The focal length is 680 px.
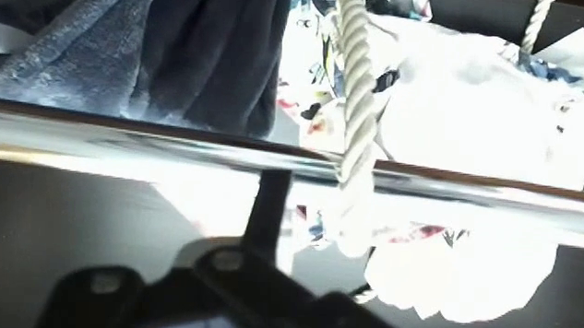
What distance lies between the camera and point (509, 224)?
239mm

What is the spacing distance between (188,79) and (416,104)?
9.04 inches

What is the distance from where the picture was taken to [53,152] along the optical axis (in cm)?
23.7

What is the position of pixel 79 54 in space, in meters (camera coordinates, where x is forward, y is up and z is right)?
(0.356, 0.057, -0.109)

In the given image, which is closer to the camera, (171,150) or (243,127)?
(171,150)

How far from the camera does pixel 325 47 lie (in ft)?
1.902

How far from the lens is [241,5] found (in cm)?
47.6

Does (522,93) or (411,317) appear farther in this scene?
(411,317)

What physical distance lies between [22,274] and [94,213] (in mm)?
129

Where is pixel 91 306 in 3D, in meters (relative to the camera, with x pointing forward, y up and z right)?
(0.106, -0.021, -0.030)

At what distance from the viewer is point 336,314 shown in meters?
0.096

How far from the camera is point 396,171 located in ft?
0.769

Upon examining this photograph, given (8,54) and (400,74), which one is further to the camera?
(400,74)

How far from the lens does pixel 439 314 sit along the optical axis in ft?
2.578

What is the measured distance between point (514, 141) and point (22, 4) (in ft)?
1.354

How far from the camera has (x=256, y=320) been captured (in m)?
0.102

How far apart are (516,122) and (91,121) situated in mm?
456
